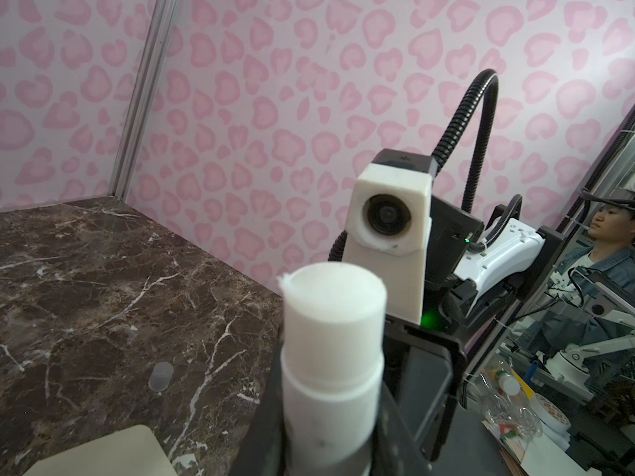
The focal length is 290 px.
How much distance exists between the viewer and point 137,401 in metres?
0.387

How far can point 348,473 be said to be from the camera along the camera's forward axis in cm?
7.3

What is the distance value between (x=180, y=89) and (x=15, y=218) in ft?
1.380

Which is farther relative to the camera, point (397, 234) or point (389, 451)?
point (397, 234)

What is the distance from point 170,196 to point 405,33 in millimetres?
694

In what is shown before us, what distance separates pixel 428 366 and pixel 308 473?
8.0cm

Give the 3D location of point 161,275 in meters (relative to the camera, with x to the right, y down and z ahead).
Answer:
(-0.312, 0.070, 0.603)

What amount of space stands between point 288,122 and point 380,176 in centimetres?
63.5

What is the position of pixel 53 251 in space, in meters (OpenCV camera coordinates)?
(-0.462, 0.021, 0.529)

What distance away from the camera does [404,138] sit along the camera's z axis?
26.38 inches

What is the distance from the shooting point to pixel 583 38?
0.559 m

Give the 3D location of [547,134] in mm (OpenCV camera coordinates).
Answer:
(497, -210, 609)

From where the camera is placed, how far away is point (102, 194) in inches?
30.88

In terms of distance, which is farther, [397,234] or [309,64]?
[309,64]

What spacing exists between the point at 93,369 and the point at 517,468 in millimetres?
750

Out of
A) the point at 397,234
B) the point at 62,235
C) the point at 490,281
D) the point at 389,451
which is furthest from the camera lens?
the point at 62,235

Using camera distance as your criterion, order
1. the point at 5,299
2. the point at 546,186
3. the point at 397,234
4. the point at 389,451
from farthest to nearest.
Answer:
the point at 546,186 > the point at 5,299 > the point at 397,234 > the point at 389,451

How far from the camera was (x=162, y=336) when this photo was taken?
1.592 ft

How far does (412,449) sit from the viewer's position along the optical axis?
0.214ft

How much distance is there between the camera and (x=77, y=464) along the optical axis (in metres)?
0.307

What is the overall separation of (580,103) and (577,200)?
7.41 inches

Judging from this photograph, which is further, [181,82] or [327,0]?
[181,82]

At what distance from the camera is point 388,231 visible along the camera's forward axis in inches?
5.38
